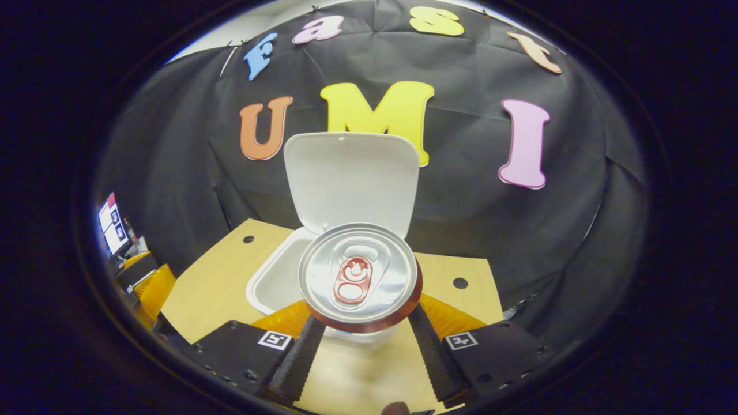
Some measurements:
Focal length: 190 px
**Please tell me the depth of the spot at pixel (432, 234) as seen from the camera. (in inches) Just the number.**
23.3

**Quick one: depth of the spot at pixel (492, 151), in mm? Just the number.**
391

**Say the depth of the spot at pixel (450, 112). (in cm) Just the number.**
39.3

